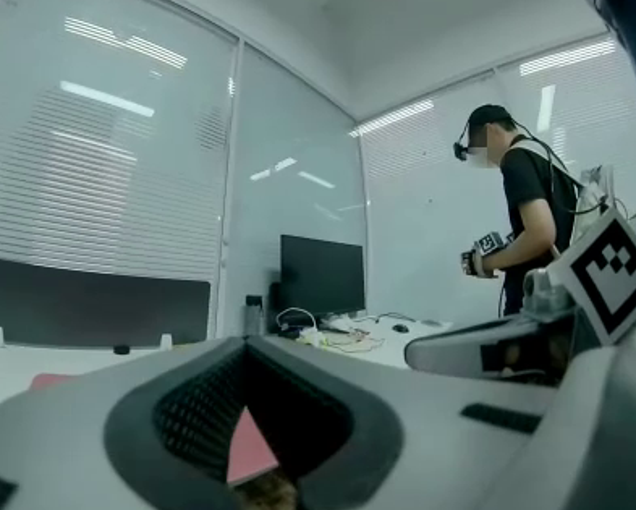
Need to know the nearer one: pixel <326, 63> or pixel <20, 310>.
pixel <20, 310>
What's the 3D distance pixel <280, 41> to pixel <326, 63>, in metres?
0.59
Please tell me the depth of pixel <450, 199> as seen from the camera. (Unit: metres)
1.71
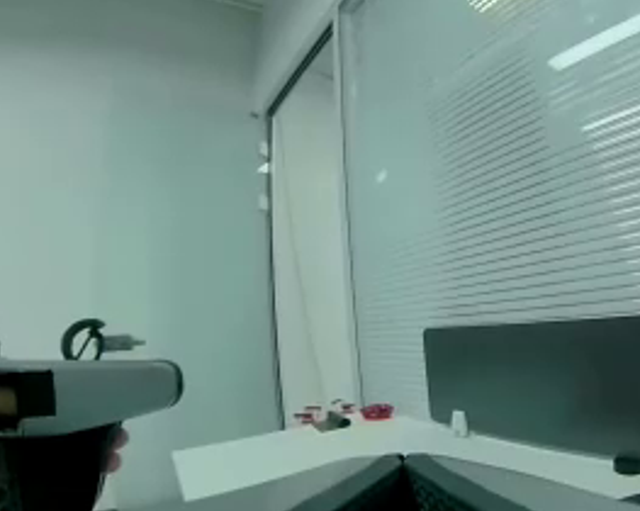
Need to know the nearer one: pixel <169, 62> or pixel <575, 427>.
pixel <575, 427>
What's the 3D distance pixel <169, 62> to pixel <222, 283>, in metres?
1.47
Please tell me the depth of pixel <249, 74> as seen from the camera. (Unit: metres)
2.46
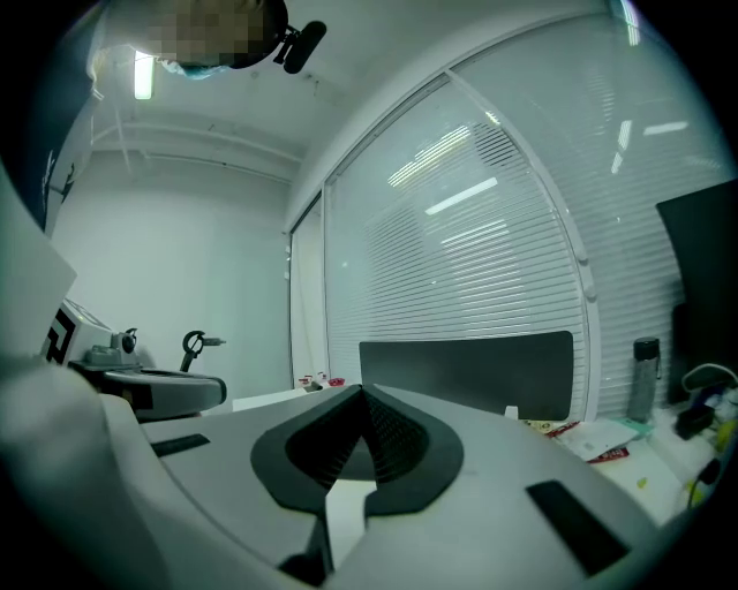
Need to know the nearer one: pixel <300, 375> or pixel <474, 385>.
pixel <474, 385>
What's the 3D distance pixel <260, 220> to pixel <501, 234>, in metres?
2.51
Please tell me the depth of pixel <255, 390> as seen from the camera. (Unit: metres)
1.58
